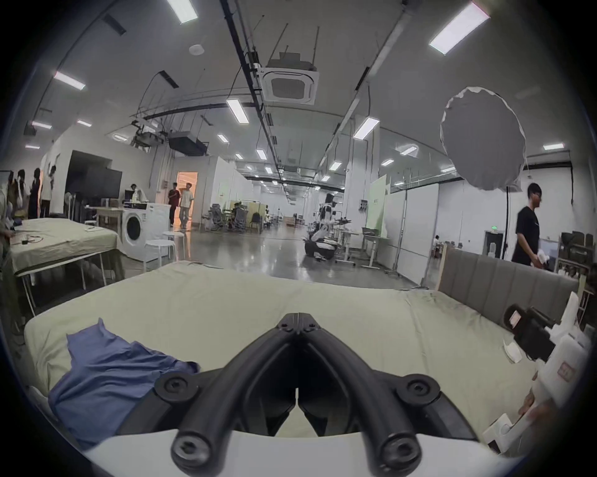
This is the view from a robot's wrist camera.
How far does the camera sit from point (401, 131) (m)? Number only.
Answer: 5.37
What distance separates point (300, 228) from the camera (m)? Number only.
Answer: 7.42
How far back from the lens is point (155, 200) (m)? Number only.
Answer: 5.34
